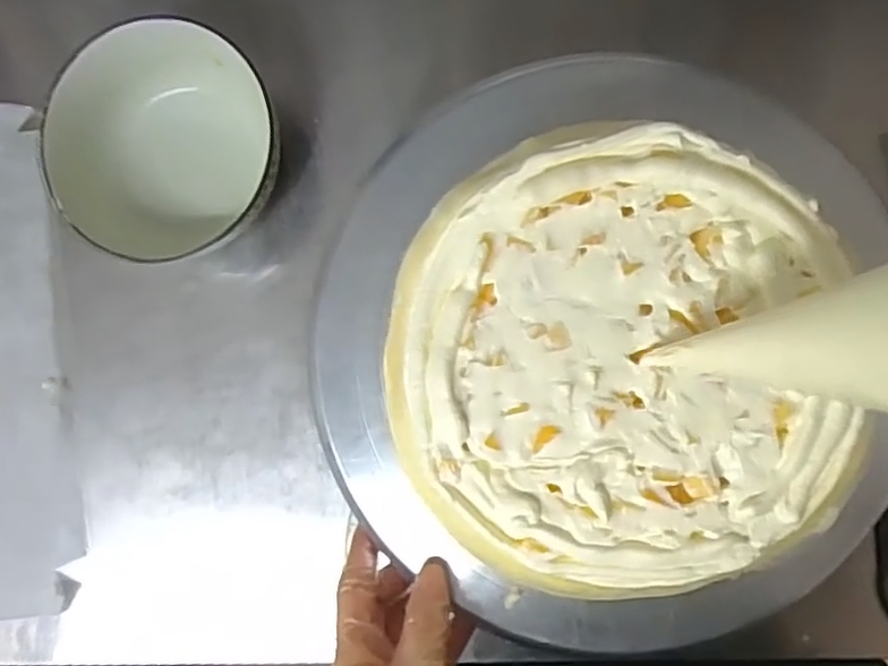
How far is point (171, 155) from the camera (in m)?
0.43
